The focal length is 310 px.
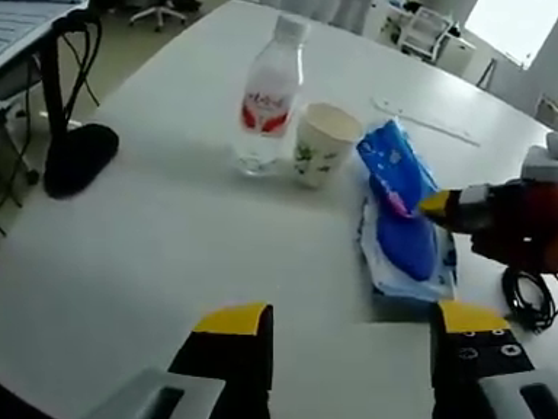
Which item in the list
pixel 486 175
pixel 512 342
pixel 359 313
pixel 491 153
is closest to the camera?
pixel 512 342

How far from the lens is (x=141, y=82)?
0.415 m

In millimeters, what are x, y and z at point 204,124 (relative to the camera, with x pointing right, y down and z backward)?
(-102, -107, -386)

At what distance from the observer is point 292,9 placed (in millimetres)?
995

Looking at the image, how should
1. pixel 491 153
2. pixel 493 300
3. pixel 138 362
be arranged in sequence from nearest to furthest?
pixel 138 362 → pixel 493 300 → pixel 491 153

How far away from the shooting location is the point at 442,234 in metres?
0.345

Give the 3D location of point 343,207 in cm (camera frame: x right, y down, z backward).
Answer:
(7.4, -0.2, -34.7)

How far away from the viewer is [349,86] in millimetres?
596

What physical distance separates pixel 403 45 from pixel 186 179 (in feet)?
11.131

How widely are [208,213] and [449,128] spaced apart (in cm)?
58.0

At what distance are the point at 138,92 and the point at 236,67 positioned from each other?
0.202 meters

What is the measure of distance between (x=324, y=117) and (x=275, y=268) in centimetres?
17.5

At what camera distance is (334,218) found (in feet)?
1.089

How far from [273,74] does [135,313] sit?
23.2cm

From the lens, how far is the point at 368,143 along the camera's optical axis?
0.380m

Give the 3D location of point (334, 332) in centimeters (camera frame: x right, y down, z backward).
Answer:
(4.2, 10.5, -24.3)

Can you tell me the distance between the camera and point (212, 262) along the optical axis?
0.862 ft

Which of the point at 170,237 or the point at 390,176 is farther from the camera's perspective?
the point at 390,176

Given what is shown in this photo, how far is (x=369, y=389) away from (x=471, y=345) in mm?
172

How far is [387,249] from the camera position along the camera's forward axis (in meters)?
0.307

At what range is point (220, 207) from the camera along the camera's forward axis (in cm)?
30.6

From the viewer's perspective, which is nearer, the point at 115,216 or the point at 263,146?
the point at 115,216

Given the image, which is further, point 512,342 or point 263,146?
point 263,146
